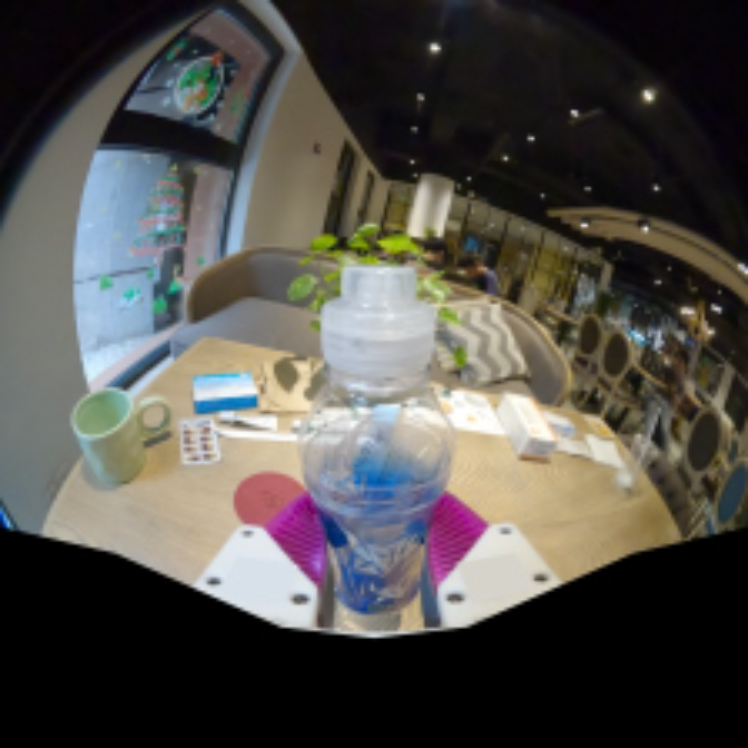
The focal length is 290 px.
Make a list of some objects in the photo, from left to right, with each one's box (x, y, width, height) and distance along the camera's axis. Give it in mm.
- grey sofa: [170, 247, 401, 157]; 1392 mm
- pill blister pack: [180, 417, 40, 47]; 333 mm
- blue box: [194, 371, 63, 43]; 396 mm
- red round coaster: [234, 471, 70, 57]; 291 mm
- zigzag patterned pillow: [437, 304, 94, 83]; 1317 mm
- white box: [498, 394, 60, 67]; 496 mm
- chair: [571, 314, 33, 90]; 2557 mm
- chair: [598, 327, 40, 90]; 2135 mm

